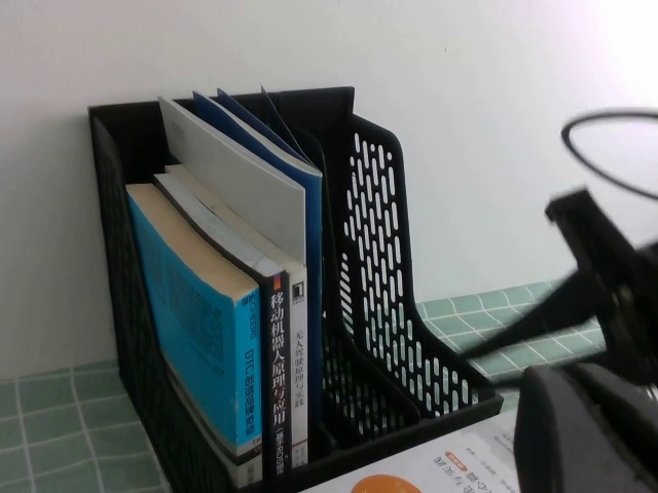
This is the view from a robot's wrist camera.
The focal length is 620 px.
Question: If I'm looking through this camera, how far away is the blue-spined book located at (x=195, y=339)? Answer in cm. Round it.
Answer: Its depth is about 39 cm.

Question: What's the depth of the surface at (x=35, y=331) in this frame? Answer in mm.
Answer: About 591 mm from the camera.

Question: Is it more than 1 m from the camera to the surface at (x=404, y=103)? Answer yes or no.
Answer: no

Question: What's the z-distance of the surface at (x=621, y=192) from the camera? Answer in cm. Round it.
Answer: Roughly 90 cm from the viewpoint.

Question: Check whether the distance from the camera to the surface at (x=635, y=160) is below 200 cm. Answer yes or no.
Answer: yes

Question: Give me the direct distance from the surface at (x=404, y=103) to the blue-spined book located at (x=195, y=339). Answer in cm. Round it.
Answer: Roughly 38 cm in a straight line.

